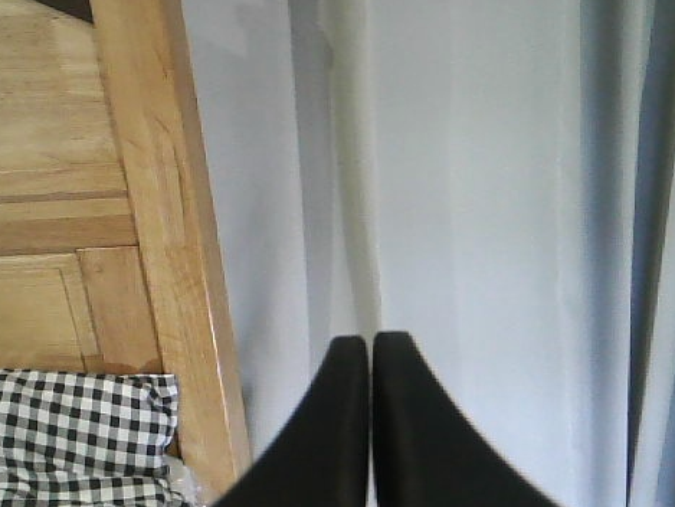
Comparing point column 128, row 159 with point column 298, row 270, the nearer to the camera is point column 128, row 159.
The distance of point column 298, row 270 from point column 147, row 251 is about 0.195 m.
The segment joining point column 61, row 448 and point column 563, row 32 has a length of 0.637 m.
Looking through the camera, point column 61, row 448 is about 0.726 m away.
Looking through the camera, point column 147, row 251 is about 0.698 m away.
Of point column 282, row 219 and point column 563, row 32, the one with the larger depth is point column 282, row 219.
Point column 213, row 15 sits 0.737 m from the camera.
